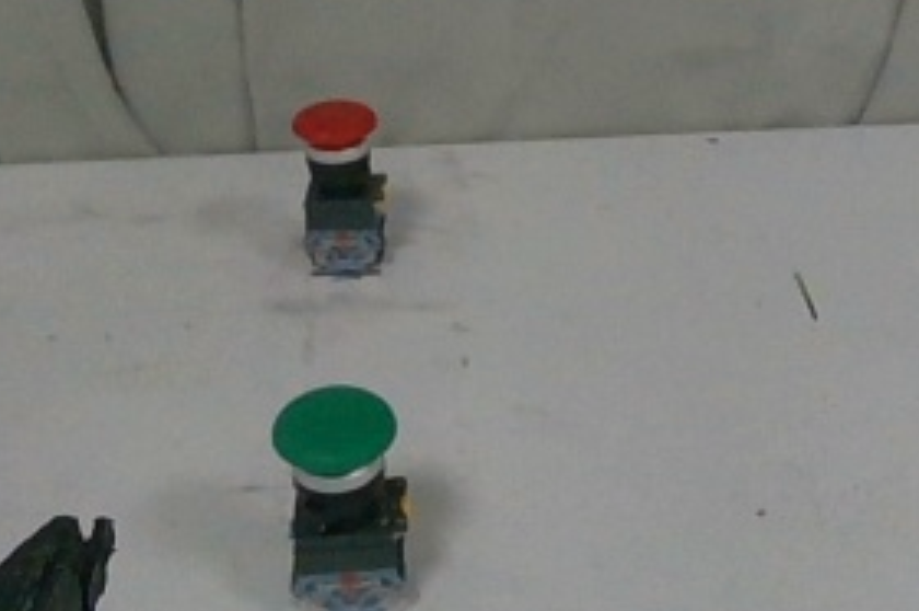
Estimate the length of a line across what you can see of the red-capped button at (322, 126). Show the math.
True size ≈ 3.7 cm
Opposite edges: (293, 126), (375, 126)
Apparent size = 375 - 293 = 82 px
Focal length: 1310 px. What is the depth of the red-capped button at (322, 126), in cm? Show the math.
Depth = focal length · true size / apparent size = 1310 · 3.7 / 82 = 59.1 cm
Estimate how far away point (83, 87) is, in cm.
68.2
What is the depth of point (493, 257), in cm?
62.1
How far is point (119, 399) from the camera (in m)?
0.540
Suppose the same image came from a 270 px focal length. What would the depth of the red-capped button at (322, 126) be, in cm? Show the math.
Depth = focal length · true size / apparent size = 270 · 3.7 / 82 = 12.2 cm
